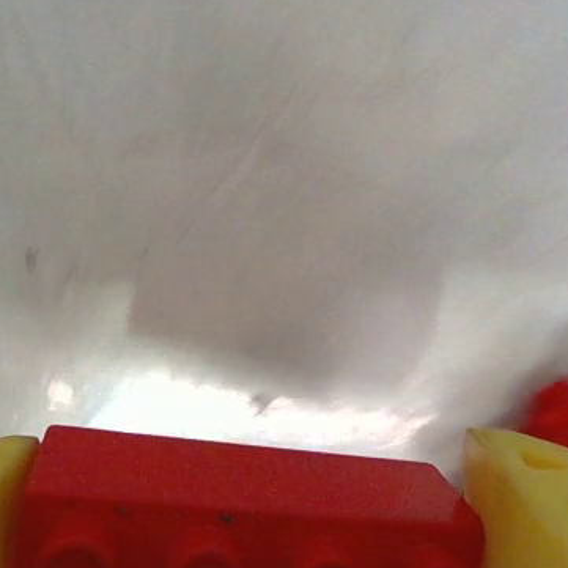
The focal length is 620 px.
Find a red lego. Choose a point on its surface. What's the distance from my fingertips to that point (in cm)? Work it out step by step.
Where the fingertips would meet: pixel (248, 467), depth: about 9.3 cm
Red lego: pixel (131, 521), depth: about 7.0 cm
Forward = object depth - fingertip depth = 7.0 - 9.3 = -2.3 cm
Right of the fingertips: about -1.4 cm
Down from the fingertips: about -0.2 cm
Straight-line distance = sqrt(forward^2 + right^2 + down^2) = sqrt((-2.3)^2 + (-1.4)^2 + (-0.2)^2) = 2.7 cm
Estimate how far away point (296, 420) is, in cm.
14.4
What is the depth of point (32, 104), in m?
0.129
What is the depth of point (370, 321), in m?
0.139
